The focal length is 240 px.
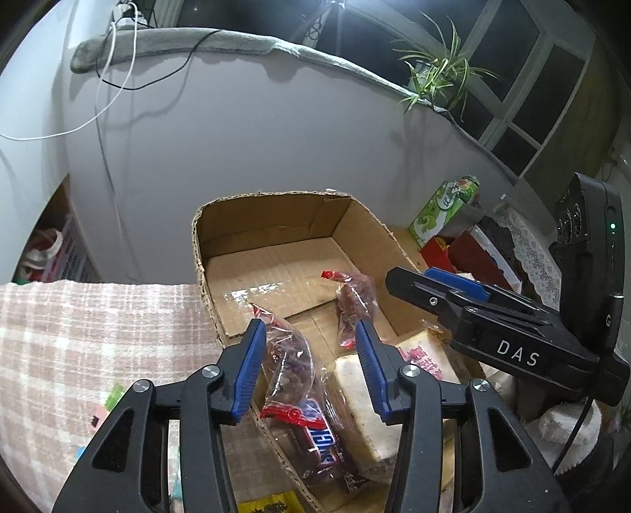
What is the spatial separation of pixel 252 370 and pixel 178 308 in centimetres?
11.8

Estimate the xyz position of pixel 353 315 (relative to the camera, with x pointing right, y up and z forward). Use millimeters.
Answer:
(34, -42, 187)

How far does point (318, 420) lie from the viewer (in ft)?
0.403

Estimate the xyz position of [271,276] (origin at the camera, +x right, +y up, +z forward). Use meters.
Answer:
(-0.036, -0.012, 0.215)

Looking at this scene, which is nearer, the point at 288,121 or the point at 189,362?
the point at 189,362

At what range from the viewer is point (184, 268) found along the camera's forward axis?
71.1 cm

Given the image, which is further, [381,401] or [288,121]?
[288,121]

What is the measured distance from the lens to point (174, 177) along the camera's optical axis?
467 mm

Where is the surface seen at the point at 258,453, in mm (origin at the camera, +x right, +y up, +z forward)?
(-36, -129, 124)

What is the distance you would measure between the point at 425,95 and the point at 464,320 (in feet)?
1.662

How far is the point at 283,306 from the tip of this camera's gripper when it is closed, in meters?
0.074

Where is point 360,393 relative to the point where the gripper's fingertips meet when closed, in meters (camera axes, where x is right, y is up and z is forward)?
(0.031, -0.046, 0.002)

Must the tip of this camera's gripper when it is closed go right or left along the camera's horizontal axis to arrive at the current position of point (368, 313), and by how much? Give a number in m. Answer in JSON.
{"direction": "right", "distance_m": 0.046}

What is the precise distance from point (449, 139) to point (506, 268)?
49.8 centimetres

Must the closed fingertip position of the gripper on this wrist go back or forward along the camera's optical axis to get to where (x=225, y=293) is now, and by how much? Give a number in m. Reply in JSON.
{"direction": "forward", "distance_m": 0.056}

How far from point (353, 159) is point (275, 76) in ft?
0.933

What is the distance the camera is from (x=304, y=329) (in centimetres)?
19.5

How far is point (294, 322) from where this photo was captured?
19.5 cm

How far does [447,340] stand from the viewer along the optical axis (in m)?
0.179

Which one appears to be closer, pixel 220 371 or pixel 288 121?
pixel 220 371

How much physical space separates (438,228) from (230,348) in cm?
81.0

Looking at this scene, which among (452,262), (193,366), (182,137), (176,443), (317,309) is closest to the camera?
(176,443)

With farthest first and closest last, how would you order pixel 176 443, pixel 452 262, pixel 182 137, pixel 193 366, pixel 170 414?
pixel 452 262 > pixel 182 137 > pixel 193 366 > pixel 176 443 > pixel 170 414

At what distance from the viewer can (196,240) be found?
0.463 feet

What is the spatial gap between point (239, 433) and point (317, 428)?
5.5 cm

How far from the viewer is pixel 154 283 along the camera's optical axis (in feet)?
2.366

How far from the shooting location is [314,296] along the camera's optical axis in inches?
8.58
